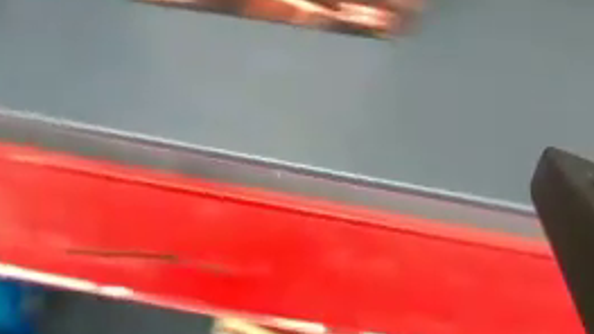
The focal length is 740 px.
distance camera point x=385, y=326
about 21.7 cm
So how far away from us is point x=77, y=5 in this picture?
about 23.4 cm
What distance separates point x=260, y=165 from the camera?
about 20.3 cm
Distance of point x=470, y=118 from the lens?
about 22.8 cm
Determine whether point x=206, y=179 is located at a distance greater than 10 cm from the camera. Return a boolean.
true
